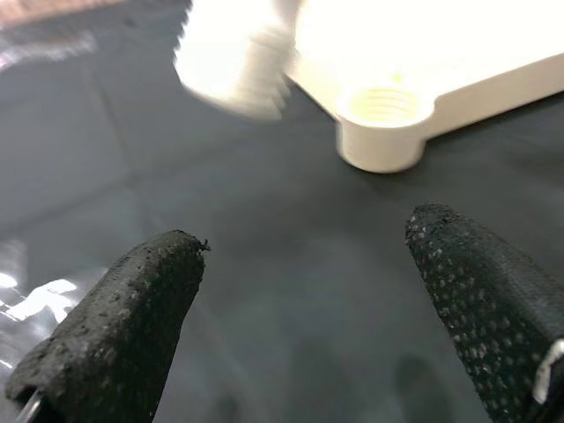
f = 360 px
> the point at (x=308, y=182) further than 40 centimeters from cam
no
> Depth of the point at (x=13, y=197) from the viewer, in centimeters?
around 24.6 centimeters
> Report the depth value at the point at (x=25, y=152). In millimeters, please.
around 285 millimeters
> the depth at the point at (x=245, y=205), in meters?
around 0.219 meters
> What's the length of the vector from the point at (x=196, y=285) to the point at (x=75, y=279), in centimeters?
around 13.2 centimeters
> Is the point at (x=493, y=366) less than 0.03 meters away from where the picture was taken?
no
